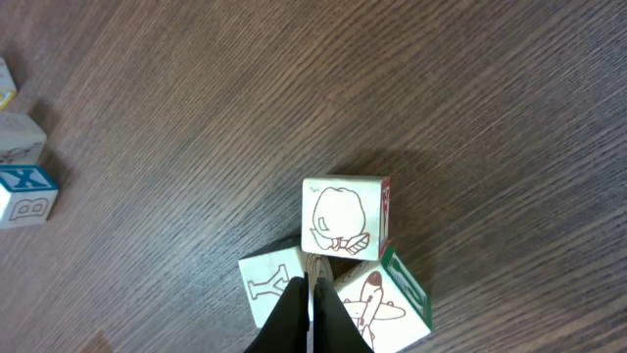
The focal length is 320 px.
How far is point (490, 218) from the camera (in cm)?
12.8
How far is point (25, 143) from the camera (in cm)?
21.3
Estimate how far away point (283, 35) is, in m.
0.15
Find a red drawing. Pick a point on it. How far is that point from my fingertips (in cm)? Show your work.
Where the fingertips would meet: pixel (309, 292), depth ≈ 9.5 cm
Red drawing: pixel (338, 233), depth ≈ 11.9 cm
Forward = object depth - fingertip depth = 11.9 - 9.5 = 2.4 cm
Right of the fingertips ≈ 1.1 cm
Down from the fingertips ≈ -1.3 cm
Straight-line distance = sqrt(forward^2 + right^2 + down^2) = sqrt(2.4^2 + 1.1^2 + (-1.3)^2) = 2.9 cm
